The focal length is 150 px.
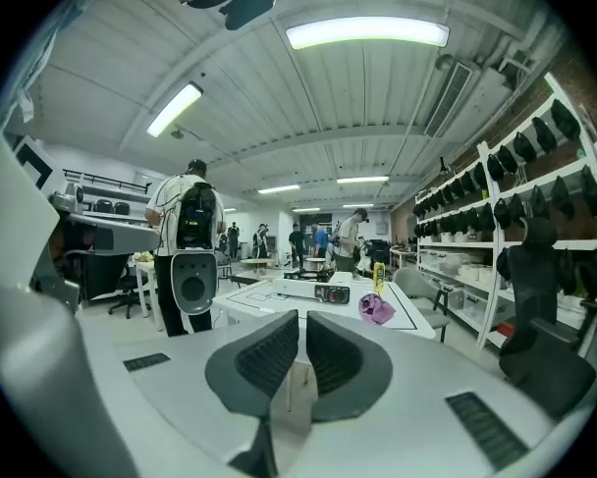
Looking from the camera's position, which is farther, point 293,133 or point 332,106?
point 293,133

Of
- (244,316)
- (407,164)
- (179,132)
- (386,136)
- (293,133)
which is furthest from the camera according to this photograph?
(407,164)

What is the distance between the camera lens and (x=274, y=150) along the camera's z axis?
251.5 cm

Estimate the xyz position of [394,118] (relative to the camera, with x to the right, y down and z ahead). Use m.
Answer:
(1.468, -1.876, 1.664)

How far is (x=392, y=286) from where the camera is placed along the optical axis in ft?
2.468

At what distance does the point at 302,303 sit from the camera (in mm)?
589

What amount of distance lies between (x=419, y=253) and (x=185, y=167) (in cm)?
586.2

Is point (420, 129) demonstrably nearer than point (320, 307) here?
No

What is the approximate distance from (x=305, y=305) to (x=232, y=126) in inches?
111.75

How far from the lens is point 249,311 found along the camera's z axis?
0.506m

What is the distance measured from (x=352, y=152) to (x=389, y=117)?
114.4 cm

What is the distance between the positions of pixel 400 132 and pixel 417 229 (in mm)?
1850

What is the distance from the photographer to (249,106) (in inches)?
65.22

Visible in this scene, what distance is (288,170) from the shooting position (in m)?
3.729

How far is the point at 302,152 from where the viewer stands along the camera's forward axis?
2910 millimetres

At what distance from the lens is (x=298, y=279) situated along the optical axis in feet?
2.261

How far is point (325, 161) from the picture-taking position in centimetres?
323.0

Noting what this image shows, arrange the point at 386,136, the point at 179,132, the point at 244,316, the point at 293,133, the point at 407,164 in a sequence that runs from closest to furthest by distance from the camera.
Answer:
the point at 244,316, the point at 179,132, the point at 386,136, the point at 293,133, the point at 407,164

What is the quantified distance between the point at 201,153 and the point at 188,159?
48.9 centimetres

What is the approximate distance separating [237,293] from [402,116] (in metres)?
2.985

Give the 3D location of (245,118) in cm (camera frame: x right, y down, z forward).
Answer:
(-83.3, -188.6, 188.1)

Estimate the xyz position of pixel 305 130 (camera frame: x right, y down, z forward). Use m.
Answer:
(0.117, -1.876, 2.216)

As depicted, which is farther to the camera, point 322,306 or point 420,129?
point 420,129
